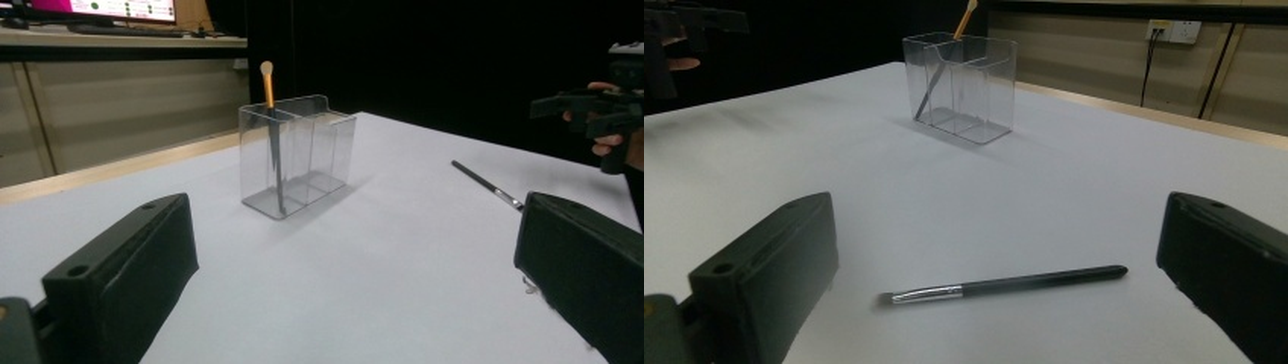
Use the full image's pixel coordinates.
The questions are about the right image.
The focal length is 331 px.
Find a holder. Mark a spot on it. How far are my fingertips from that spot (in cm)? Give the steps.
Where the fingertips would meet: at (991, 201), depth: about 11.2 cm
Holder: at (963, 85), depth: about 33.9 cm
Ahead = object depth - fingertip depth = 33.9 - 11.2 = 22.7 cm
Right of the fingertips: about -1.1 cm
Down from the fingertips: about -10.5 cm
Distance = sqrt(ahead^2 + right^2 + down^2) = sqrt(22.7^2 + (-1.1)^2 + (-10.5)^2) = 25.0 cm
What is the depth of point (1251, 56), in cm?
116.2
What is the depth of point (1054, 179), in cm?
30.1
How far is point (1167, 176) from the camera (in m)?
0.30
